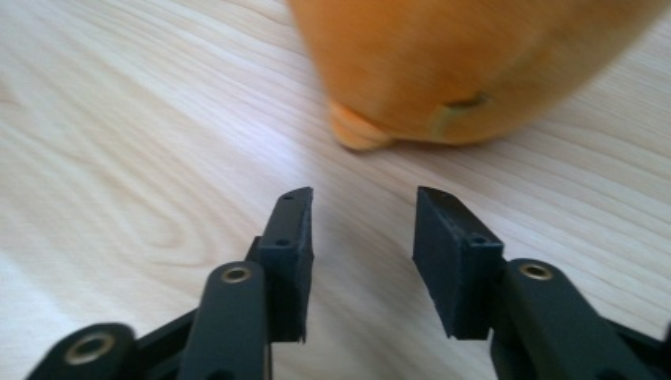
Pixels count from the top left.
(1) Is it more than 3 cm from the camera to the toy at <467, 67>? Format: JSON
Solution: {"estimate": true}
